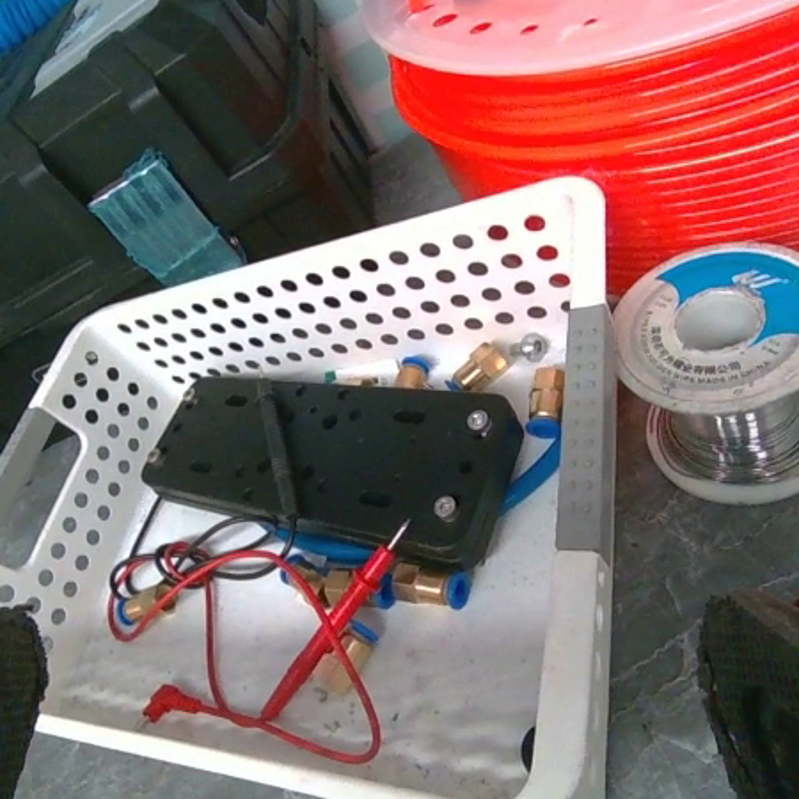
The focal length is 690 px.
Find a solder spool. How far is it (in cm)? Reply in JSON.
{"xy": [730, 331], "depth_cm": 20.7}
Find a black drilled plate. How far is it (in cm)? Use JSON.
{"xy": [379, 453], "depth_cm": 29.2}
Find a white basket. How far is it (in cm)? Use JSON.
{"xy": [458, 680], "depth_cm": 24.7}
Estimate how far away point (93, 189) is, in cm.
33.3
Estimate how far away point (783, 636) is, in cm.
7.5
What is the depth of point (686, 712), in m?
0.209
